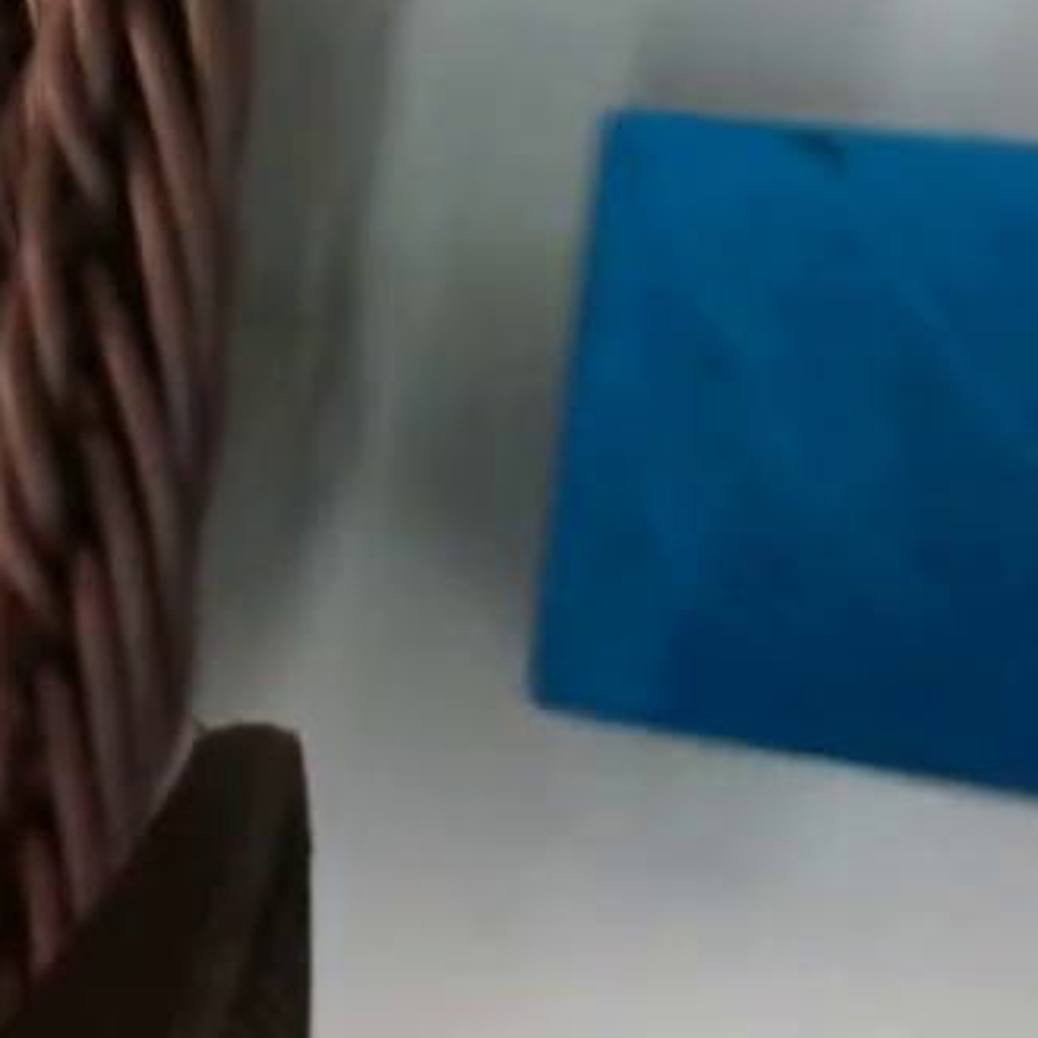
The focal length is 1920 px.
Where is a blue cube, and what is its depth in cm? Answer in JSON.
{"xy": [881, 509], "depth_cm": 14.5}
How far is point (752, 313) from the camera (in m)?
0.149
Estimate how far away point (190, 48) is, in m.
0.144
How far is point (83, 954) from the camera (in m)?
0.086
